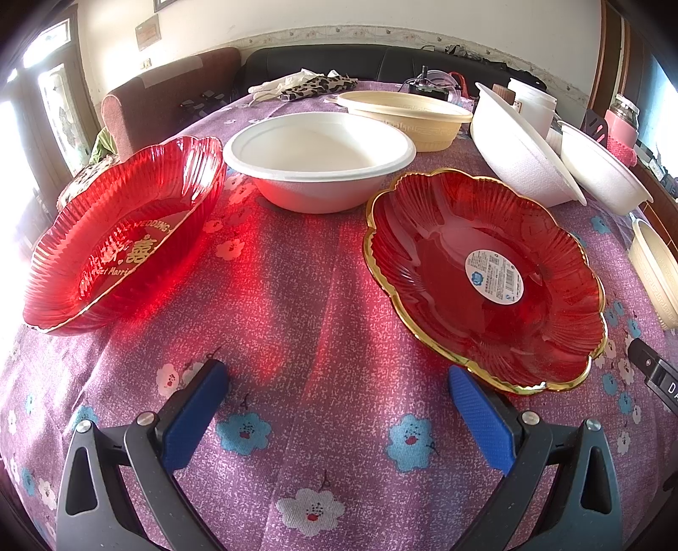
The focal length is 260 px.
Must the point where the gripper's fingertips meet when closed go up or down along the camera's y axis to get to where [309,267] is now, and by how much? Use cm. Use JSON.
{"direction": "up", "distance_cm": 4.5}

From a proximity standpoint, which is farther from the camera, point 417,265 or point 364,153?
point 364,153

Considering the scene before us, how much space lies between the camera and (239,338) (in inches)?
4.69

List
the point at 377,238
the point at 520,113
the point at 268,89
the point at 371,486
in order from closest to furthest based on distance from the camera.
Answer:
the point at 371,486 → the point at 377,238 → the point at 520,113 → the point at 268,89

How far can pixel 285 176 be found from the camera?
11.8cm

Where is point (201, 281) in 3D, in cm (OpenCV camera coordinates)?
(-8.1, -0.2, 13.9)

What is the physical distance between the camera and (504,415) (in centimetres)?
6.4

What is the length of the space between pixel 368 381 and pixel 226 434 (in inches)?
2.64

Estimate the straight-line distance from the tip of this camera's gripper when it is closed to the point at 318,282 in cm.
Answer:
3.8

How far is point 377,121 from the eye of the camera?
0.182 meters

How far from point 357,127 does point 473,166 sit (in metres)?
0.127

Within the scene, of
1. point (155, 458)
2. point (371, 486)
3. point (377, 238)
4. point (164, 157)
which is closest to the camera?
point (155, 458)

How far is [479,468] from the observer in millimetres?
79

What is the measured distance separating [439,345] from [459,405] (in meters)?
0.030

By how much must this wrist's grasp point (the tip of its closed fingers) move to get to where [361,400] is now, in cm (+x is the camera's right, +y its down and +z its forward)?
(1.0, 1.4, -2.8)

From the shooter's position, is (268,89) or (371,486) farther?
(268,89)

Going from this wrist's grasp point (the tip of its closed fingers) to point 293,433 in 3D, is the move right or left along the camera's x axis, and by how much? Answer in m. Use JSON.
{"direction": "left", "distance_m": 0.019}

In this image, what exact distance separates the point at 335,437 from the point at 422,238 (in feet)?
0.388

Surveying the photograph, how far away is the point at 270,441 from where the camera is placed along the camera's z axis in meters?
0.091

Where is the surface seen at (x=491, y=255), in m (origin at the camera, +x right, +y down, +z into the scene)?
(0.100, -0.020, 0.149)

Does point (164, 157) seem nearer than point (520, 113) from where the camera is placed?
Yes

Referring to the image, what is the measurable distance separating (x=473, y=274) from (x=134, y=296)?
19.2 cm

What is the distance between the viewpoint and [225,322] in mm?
124

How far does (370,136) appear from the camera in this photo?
0.185m

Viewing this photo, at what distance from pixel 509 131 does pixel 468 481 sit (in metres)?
0.212

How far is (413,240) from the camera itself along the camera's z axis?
147 millimetres

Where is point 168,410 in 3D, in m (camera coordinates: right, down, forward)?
(-0.057, 0.042, 0.066)
